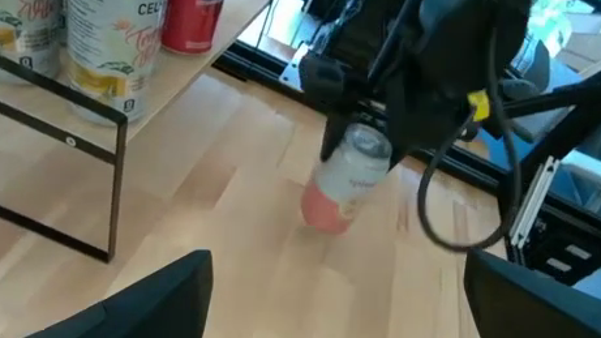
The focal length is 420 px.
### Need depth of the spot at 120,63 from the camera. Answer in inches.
11.2 in.

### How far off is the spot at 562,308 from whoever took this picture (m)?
0.071 m.

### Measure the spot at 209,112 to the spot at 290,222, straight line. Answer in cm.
21.1 cm.

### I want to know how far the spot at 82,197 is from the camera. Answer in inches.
17.3 in.

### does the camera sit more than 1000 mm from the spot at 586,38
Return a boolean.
True

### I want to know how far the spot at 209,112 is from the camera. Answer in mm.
615 mm.

